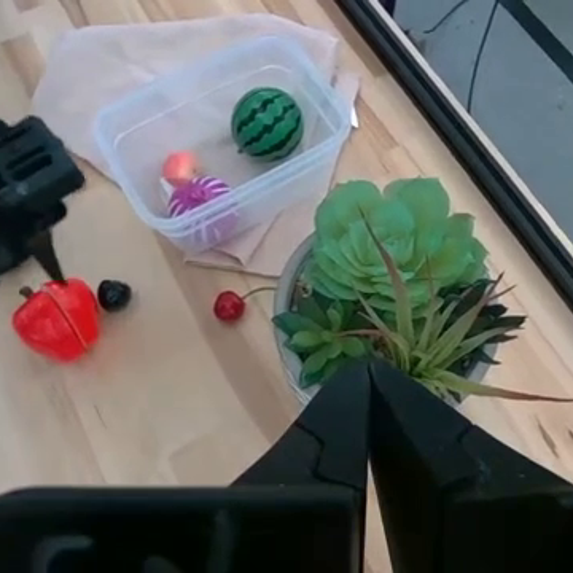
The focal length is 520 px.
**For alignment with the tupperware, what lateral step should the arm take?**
10.3cm left or so.

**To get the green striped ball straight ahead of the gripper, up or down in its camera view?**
The gripper should go up.

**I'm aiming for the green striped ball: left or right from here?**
For the green striped ball, it's left.

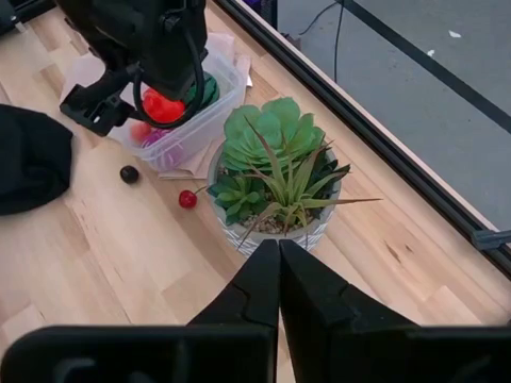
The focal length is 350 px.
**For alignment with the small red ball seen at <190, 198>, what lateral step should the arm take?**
8.8cm left or so.

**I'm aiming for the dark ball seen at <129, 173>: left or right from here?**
For the dark ball seen at <129, 173>, it's left.

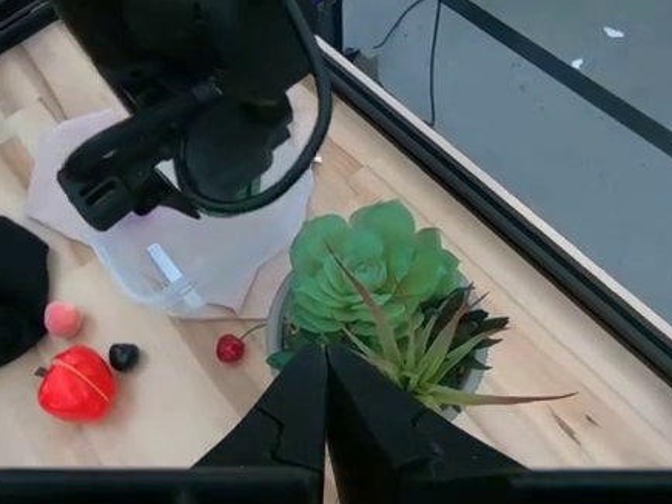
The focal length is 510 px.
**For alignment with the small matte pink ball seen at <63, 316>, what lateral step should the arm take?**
20.0cm left or so.

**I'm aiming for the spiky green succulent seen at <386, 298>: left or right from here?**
For the spiky green succulent seen at <386, 298>, it's right.

